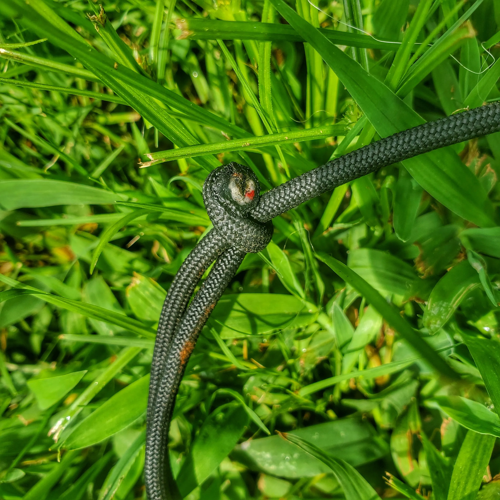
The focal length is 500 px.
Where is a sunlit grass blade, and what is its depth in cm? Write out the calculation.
Position in the image: (270, 32)
Edge pixels: (178, 26), (397, 44)
Apparent span = √((397 − 178)² + (44 − 26)²) = 220 px
Physical span ≈ 4.1 cm
Depth = focal length × physical span ÷ apparent span = 500 × 4.1 ÷ 220 = 9.3 cm
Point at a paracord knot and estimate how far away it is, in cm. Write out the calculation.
Position in the image: (236, 207)
Edge pixels: (220, 166), (254, 252)
Apparent span = √((254 − 220)² + (252 − 166)²) = 92 px
Physical span ≈ 1.8 cm
Depth = focal length × physical span ÷ apparent span = 500 × 1.8 ÷ 92 = 9.8 cm
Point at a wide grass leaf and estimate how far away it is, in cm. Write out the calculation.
Position in the image: (323, 436)
Edge pixels: (236, 459), (380, 439)
Apparent span = √((380 − 236)² + (459 − 439)²) = 145 px
Physical span ≈ 3.2 cm
Depth = focal length × physical span ÷ apparent span = 500 × 3.2 ÷ 145 = 11.0 cm
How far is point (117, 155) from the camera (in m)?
0.13
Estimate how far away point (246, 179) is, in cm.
9.8
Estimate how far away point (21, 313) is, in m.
0.13
